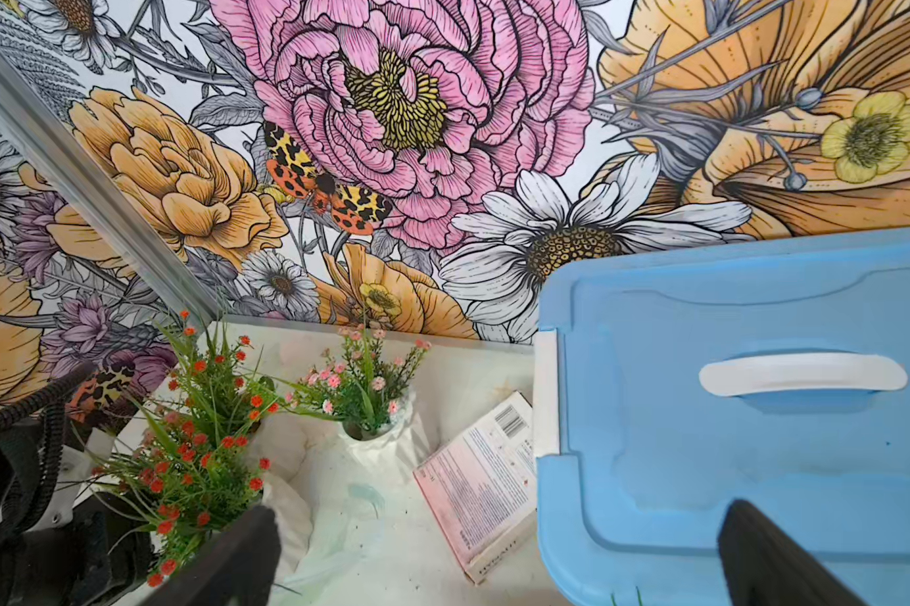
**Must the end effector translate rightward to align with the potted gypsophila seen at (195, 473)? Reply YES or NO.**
NO

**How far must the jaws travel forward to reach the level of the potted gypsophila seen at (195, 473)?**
About 19.8 cm, forward only.

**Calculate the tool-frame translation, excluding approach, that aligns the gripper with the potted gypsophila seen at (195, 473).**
Shift 25.4 cm to the left and 22.2 cm down.

